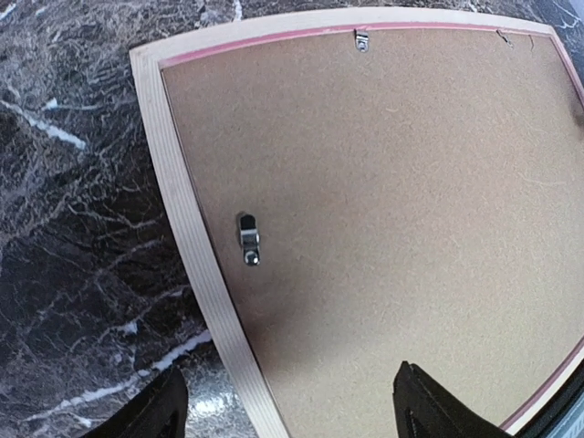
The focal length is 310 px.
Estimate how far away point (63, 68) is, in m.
0.147
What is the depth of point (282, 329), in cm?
14.4
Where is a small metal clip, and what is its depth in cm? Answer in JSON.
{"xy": [248, 230], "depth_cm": 14.5}
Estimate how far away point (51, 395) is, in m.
0.126
